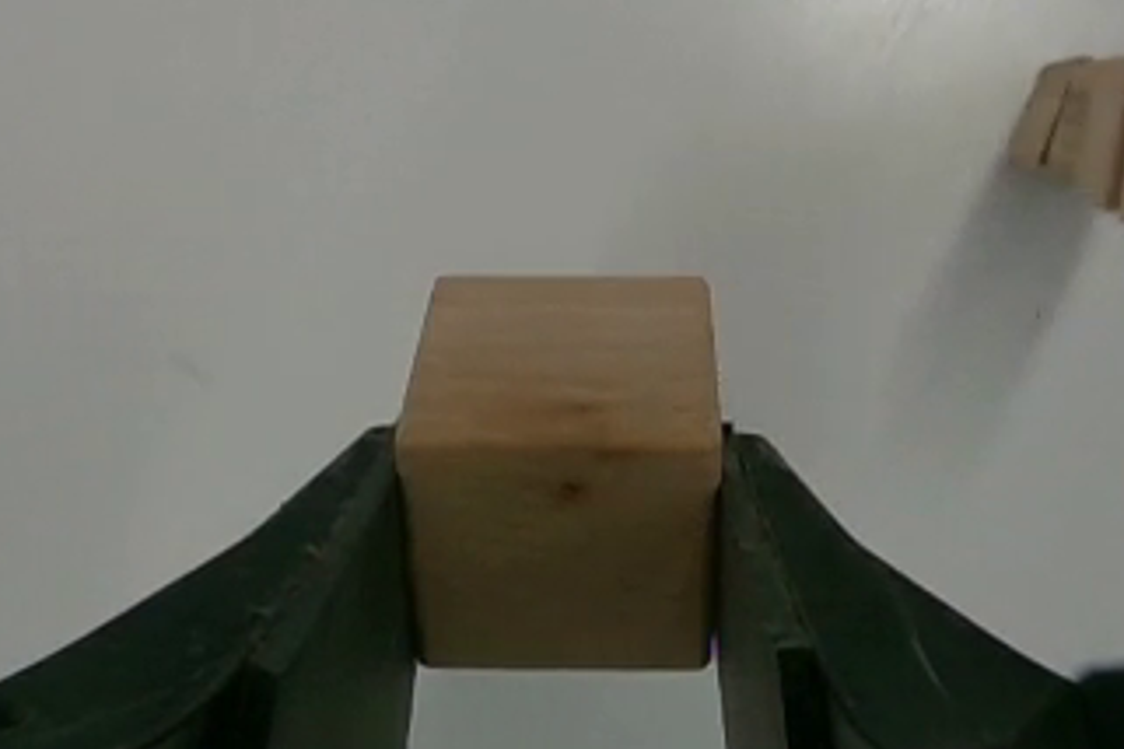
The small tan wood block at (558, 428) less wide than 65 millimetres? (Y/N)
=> Y
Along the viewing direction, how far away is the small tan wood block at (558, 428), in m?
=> 0.127 metres
